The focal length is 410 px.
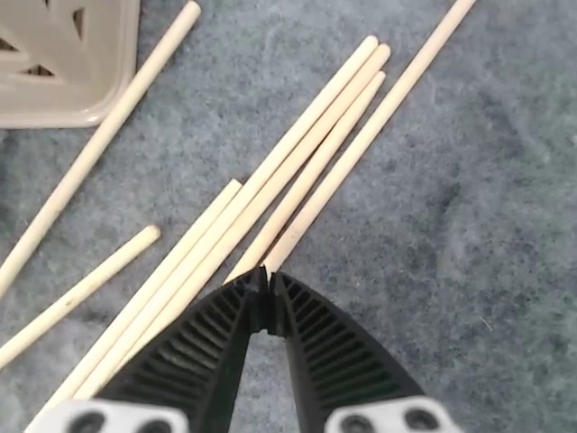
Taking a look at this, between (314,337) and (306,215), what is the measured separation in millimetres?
50

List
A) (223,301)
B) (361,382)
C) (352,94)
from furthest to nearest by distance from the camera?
(352,94) > (223,301) > (361,382)

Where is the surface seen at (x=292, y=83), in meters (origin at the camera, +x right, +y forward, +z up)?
(0.003, 0.148, 0.047)

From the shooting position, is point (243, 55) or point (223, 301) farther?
point (243, 55)

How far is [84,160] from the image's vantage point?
148 mm

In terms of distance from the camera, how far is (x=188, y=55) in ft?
0.504

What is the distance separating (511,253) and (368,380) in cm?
7.6

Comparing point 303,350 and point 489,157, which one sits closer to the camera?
point 303,350

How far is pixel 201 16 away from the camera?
6.10 inches

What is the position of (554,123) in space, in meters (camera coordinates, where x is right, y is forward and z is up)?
(0.089, 0.136, 0.030)

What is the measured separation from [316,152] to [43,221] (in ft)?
0.330

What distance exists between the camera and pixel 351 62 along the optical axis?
0.144 m

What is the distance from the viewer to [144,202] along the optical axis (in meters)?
0.149

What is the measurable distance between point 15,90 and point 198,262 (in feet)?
0.259

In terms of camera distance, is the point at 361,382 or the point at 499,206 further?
the point at 499,206

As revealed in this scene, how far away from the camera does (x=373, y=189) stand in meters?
0.140

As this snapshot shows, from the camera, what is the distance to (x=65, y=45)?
0.121 m

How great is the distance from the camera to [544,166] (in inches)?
5.31

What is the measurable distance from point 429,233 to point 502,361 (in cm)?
4.5

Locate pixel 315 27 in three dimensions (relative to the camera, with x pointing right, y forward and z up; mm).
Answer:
(11, 149, 67)

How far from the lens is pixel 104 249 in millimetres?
148

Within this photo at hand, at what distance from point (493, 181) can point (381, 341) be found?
6.4cm

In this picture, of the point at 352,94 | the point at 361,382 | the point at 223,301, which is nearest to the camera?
the point at 361,382
